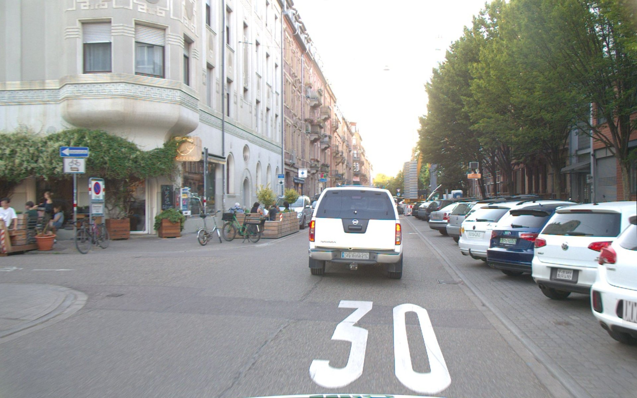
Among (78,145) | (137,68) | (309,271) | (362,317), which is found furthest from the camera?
(137,68)

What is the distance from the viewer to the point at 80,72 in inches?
723

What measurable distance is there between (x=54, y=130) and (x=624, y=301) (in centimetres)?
1900

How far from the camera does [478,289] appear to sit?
9.41 meters

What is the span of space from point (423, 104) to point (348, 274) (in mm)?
33152

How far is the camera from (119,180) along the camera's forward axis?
755 inches

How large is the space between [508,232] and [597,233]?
306 centimetres

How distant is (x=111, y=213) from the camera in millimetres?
19018

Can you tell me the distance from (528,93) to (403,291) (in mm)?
15661

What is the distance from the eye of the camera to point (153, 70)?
19374mm

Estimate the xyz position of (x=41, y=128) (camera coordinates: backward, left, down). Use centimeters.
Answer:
(-1920, 1011, -231)

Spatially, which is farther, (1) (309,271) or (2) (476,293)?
(1) (309,271)

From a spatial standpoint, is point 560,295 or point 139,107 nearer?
point 560,295

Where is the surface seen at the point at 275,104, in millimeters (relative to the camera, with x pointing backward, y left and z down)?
(-39815, 3559, -6474)

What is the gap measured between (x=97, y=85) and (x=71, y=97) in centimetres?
100

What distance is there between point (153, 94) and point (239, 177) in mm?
11447

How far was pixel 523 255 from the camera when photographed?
9.96 meters

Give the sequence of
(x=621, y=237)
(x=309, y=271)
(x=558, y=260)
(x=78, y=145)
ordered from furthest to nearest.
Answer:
(x=78, y=145) > (x=309, y=271) > (x=558, y=260) > (x=621, y=237)

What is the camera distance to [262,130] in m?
35.6

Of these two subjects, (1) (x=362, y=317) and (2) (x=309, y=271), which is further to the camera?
(2) (x=309, y=271)

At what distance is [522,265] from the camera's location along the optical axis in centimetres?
999

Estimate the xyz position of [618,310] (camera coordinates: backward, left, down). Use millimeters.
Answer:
(-5240, -2886, 1068)

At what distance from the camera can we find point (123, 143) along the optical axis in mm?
18253
